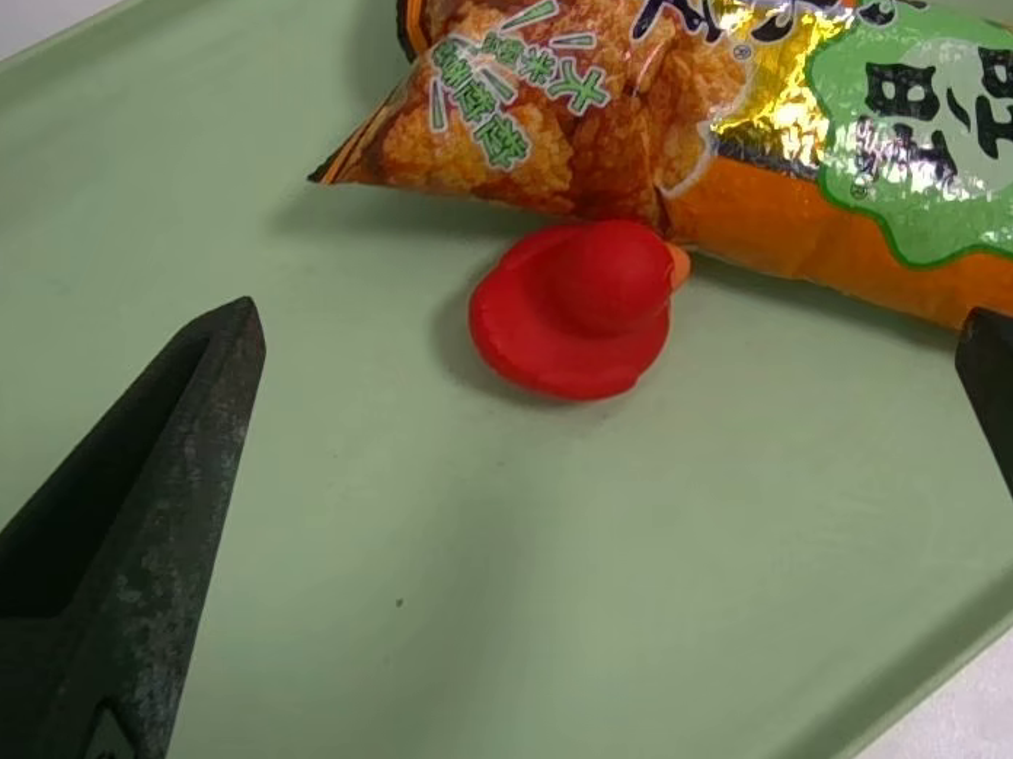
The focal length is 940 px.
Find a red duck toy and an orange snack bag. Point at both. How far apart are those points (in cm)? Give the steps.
Red duck toy: at (575, 307), depth ≈ 21.7 cm
Orange snack bag: at (769, 121), depth ≈ 21.4 cm
Difference across the image ≈ 6.1 cm
Depth difference = 21.7 - 21.4 = 0.3 cm
Straight-line distance = sqrt(difference across the image^2 + depth difference^2) = sqrt(6.1^2 + 0.3^2) = 6.1 cm
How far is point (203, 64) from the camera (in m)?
0.27
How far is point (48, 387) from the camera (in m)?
0.24
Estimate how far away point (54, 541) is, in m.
0.08
